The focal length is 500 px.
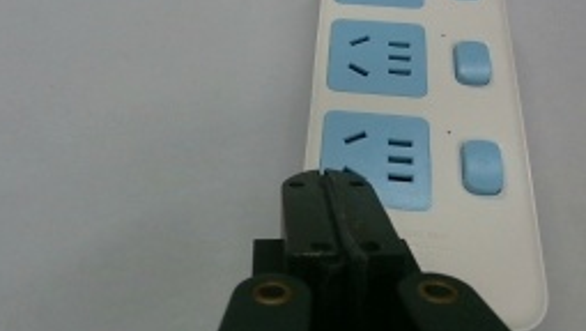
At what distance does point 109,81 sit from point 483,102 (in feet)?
0.49

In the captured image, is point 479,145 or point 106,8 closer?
point 479,145

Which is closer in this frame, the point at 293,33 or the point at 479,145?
the point at 479,145

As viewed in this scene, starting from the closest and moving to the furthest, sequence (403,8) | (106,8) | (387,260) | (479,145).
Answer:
(387,260)
(479,145)
(403,8)
(106,8)

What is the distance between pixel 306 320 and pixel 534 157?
0.522ft

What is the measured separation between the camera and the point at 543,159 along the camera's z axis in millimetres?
194

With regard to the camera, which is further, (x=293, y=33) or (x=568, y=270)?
(x=293, y=33)

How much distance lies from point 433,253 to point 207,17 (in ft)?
0.49

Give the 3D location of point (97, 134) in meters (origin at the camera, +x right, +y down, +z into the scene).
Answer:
(-0.078, -0.012, 0.197)

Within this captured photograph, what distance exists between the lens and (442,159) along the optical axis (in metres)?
0.16

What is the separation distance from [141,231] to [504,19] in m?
0.16

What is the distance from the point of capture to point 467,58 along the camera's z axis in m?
0.18

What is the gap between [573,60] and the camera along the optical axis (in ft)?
0.72

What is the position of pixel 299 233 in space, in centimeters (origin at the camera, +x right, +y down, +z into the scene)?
(0.1, 1.2, 8.8)

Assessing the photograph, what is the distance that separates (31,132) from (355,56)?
13.1 centimetres

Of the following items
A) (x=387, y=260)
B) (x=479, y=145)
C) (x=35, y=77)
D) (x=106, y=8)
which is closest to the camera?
(x=387, y=260)

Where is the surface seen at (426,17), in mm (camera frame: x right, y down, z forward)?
(50, -56, 189)

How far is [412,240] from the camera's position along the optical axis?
15.0cm

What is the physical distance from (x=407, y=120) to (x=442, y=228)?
0.04 m

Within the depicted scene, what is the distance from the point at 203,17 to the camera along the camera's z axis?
23.0cm

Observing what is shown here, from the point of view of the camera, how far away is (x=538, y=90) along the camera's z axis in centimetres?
21.0

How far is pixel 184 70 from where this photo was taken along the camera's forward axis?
0.21 metres

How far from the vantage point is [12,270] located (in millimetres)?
169
